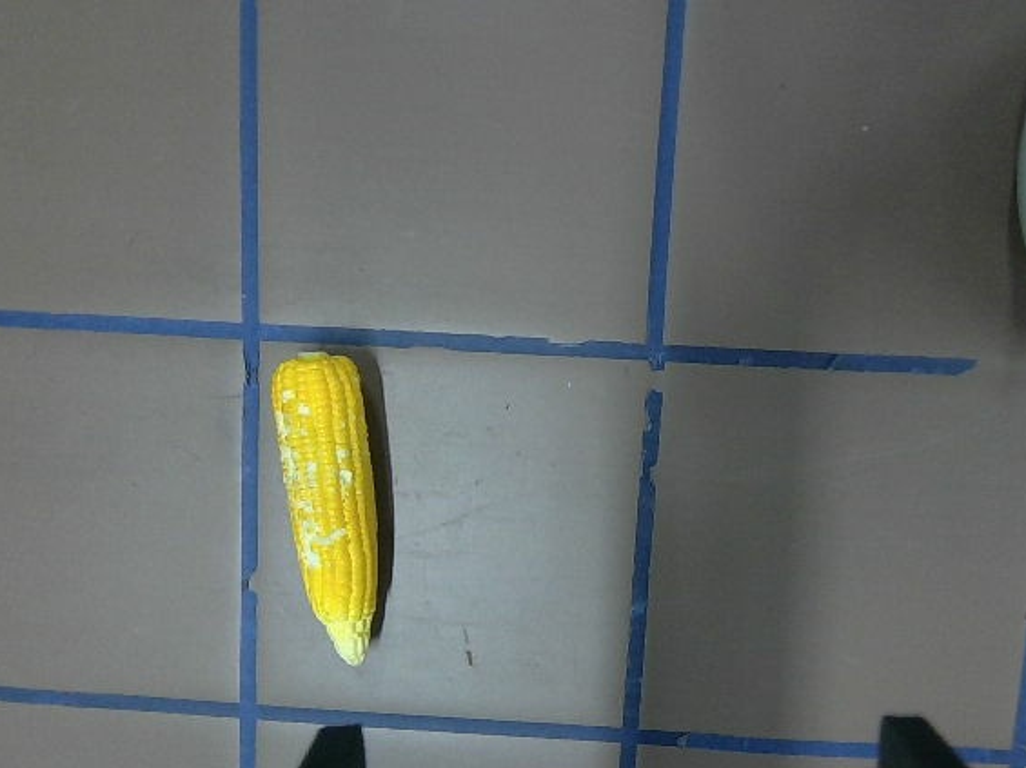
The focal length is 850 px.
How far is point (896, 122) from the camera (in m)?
0.462
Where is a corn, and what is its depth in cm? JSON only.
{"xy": [316, 394], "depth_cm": 45.9}
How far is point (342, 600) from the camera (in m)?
0.478
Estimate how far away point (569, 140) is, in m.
0.468
